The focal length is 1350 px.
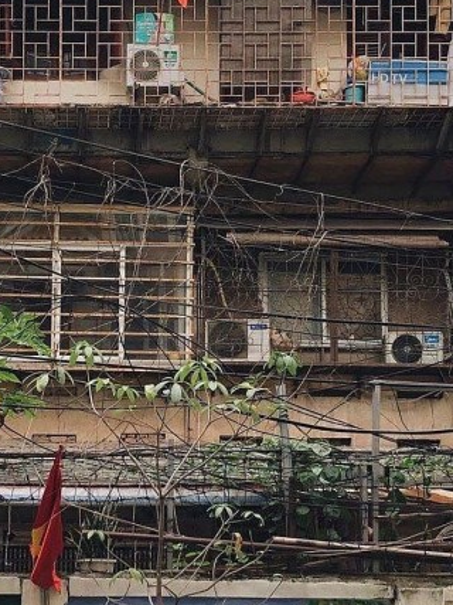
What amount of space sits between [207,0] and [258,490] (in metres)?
8.08

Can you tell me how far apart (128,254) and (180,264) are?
2.74ft

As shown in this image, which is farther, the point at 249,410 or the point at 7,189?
the point at 7,189

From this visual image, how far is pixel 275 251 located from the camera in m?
18.1

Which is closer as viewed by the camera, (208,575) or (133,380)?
(208,575)

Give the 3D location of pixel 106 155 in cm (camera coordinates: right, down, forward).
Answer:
(-153, -188, 1723)

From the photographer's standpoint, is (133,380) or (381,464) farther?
(133,380)

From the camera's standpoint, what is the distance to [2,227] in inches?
677

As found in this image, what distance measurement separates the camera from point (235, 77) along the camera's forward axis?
1797 cm

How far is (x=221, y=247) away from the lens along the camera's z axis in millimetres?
18043

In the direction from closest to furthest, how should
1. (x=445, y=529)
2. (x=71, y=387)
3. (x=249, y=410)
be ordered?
1. (x=249, y=410)
2. (x=445, y=529)
3. (x=71, y=387)

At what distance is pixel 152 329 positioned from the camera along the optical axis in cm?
1752

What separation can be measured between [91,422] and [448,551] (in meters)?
6.52

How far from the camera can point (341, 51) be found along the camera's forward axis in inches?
723

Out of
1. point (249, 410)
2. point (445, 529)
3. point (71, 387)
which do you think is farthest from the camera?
point (71, 387)

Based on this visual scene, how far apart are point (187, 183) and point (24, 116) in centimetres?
228

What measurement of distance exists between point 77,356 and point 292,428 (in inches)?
300

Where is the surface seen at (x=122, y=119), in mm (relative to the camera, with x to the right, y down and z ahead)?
(-1300, -2279, 16883)

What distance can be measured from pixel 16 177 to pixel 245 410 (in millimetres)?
7684

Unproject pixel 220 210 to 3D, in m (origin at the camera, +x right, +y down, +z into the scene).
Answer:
(-0.08, -1.12, 16.47)

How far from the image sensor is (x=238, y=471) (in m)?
12.9

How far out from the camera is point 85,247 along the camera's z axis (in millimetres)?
17298

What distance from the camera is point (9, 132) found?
55.9 feet
